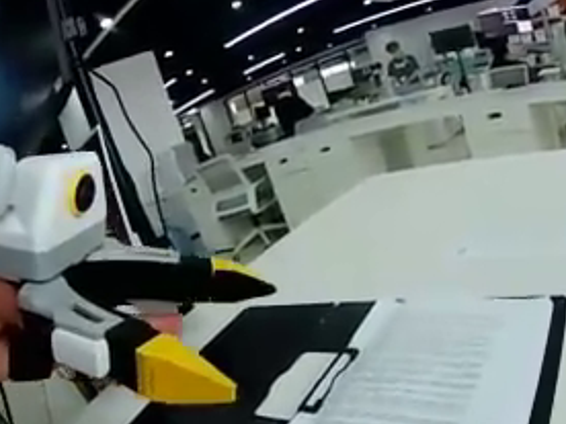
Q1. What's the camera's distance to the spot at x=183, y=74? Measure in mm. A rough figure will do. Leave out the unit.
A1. 5824

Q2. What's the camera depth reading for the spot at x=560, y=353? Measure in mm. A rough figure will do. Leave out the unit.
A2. 309

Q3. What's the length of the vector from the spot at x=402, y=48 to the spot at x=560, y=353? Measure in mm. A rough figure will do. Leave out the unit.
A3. 6238

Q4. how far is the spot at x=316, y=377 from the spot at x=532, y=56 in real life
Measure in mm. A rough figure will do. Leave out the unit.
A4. 5026

